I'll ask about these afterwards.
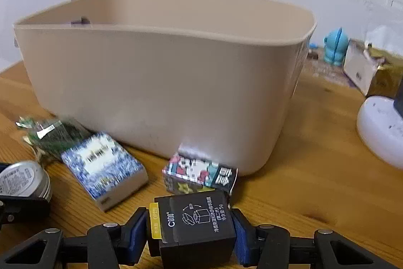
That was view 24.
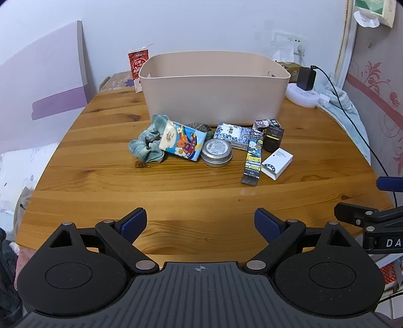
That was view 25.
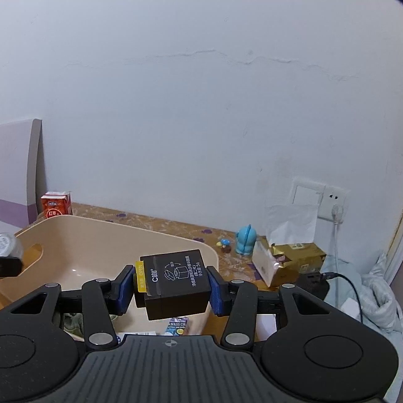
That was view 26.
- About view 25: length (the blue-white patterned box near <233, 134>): 2.4 in
